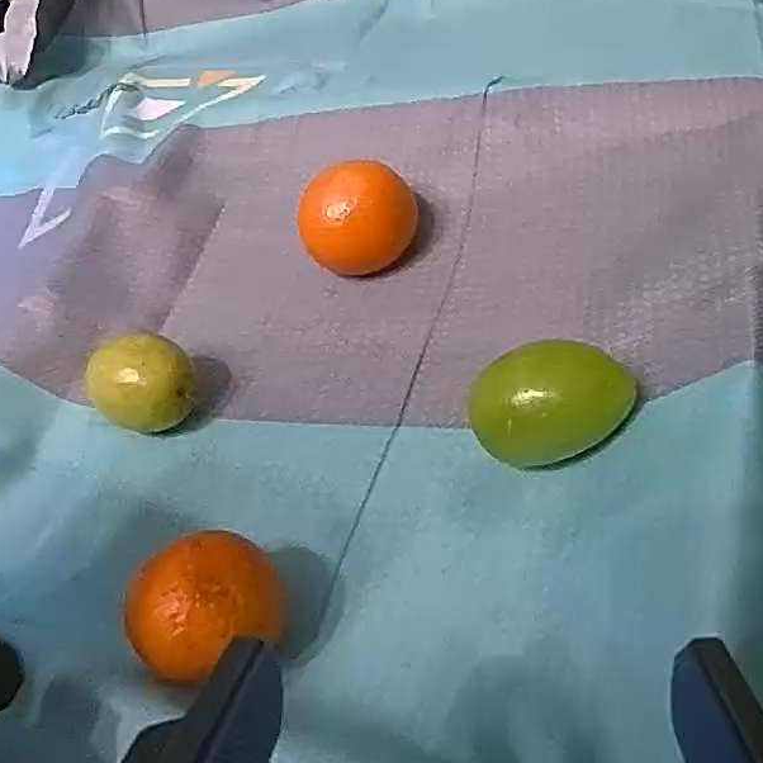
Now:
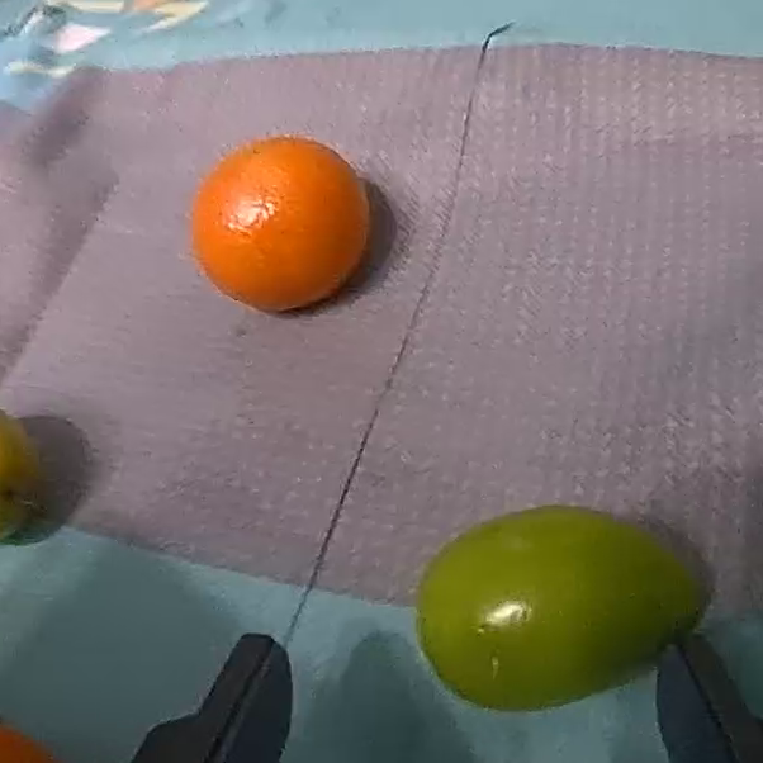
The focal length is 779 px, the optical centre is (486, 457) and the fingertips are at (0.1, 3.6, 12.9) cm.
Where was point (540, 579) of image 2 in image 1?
[546, 377]
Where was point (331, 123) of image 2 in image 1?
[384, 154]
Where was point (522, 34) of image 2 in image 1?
[512, 83]
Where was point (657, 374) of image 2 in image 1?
[614, 282]
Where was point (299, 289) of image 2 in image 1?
[375, 258]
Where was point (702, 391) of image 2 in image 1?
[645, 287]
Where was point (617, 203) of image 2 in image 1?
[583, 188]
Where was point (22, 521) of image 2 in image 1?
[186, 415]
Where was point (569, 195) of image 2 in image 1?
[551, 186]
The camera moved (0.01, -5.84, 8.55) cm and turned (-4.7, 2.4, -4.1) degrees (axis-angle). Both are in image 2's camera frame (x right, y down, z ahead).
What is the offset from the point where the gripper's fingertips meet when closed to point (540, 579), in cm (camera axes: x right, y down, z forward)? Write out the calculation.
In image 1: (546, 377)
Lens distortion: small
With the camera's turn undone = (546, 377) rotated by (4.7, -2.4, 4.1) degrees = (522, 315)
Parallax in y = 315 - 579 = -264 px
Pixels from centre = 315 - 457 = -142 px
Depth = (focal length * move down - pixels from centre * move ahead) / parallax = (779 * (-5.84) - (-142) * 8.55) / (-264) = (-4549.36 - (-1214.1)) / (-264) = -3335.26 / (-264) = 12.6 cm
Right of the camera = (x - centre x) * depth / focal length = (540 - 486) * 12.6 / 779 = 0.9 cm
Down from the camera = (y - centre y) * depth / focal length = (579 - 457) * 12.6 / 779 = 2.0 cm
From the fingertips = (right, down, depth) - fingertips = (0.9, 2.0, 12.6) - (0.1, 3.6, 12.9) = (0.8, -1.6, -0.3) cm
Between the fingers? maybe
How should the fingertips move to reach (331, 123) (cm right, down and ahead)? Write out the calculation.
In image 1: (384, 154)
Lens distortion: large, but it mostly cancels out here
With the camera's turn undone = (384, 154) rotated by (4.7, -2.4, 4.1) degrees = (371, 68)
Parallax in y = 68 - 123 = -55 px
Pixels from centre = 68 - 457 = -389 px
Depth = (focal length * move down - pixels from centre * move ahead) / parallax = (779 * (-5.84) - (-389) * 8.55) / (-55) = (-4549.36 - (-3325.95)) / (-55) = -1223.41 / (-55) = 22.2 cm
Right of the camera ~ -4.8 cm
Down from the camera ~ -10.3 cm
From the fingertips = (right, down, depth) - fingertips = (-4.8, -10.3, 22.2) - (0.1, 3.6, 12.9) = (-4.9, -13.9, 9.3) cm
Between the fingers? no
